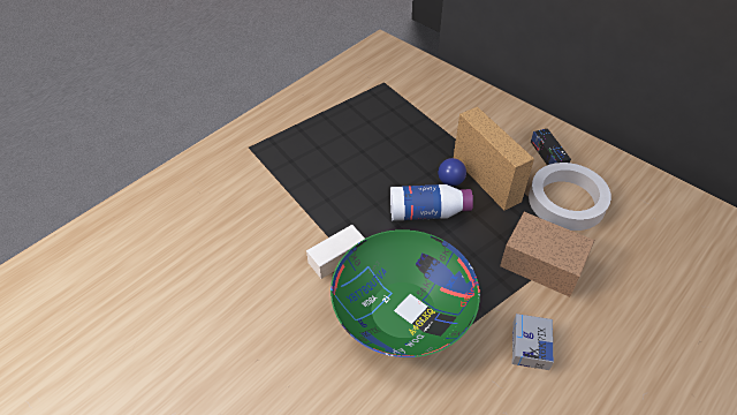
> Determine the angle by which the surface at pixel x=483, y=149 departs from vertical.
0°
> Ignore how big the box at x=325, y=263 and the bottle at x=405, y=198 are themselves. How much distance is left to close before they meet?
0.053 m
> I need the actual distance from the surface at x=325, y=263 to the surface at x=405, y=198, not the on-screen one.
0.138 m
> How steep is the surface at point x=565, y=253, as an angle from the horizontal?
0°
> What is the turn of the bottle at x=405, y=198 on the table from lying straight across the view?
3°
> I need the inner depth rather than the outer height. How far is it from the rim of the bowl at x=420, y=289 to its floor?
0.046 m
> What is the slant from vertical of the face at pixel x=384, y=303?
90°
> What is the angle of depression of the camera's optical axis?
49°
